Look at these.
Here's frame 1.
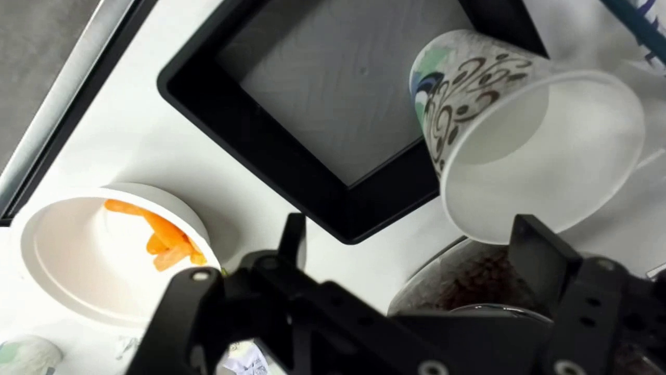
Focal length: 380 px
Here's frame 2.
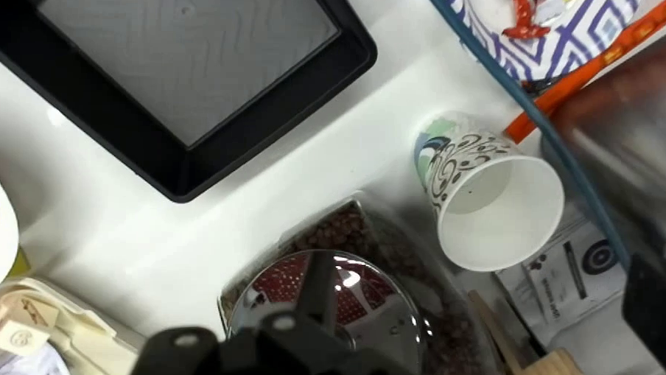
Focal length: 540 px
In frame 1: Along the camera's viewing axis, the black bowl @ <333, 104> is twenty-seven centimetres out.
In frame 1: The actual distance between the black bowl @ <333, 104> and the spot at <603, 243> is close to twenty-eight centimetres.
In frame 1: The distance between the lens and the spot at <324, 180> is thirty centimetres.
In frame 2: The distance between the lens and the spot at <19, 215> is forty-two centimetres.
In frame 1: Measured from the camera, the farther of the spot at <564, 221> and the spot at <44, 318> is the spot at <44, 318>.
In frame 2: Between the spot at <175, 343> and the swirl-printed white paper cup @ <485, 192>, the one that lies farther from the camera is the swirl-printed white paper cup @ <485, 192>.
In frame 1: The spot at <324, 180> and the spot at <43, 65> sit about one hundred twenty-seven centimetres from each other.
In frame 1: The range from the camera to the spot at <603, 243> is thirty-five centimetres.
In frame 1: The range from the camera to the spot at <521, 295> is twenty-four centimetres.
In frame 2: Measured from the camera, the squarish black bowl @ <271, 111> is thirty-seven centimetres away.
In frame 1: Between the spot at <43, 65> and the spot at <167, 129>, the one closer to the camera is the spot at <167, 129>.
